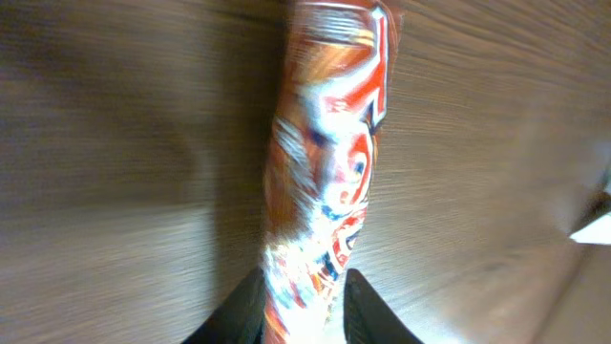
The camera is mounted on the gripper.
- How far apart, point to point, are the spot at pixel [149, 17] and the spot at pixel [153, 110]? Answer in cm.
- Estimated: 2.3cm.
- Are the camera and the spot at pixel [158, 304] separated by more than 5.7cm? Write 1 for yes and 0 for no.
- 1
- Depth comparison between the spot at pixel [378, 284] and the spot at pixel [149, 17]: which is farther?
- That's the spot at pixel [378, 284].
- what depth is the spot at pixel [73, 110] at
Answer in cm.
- About 7.5cm from the camera.
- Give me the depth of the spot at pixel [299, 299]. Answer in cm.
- It's about 8.9cm away.
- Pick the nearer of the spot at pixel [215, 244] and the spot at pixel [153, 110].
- Looks like the spot at pixel [153, 110].
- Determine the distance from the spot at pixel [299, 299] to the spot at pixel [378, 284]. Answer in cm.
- Estimated: 11.0cm.
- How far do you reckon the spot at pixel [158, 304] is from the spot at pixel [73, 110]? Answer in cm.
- Around 7.0cm.
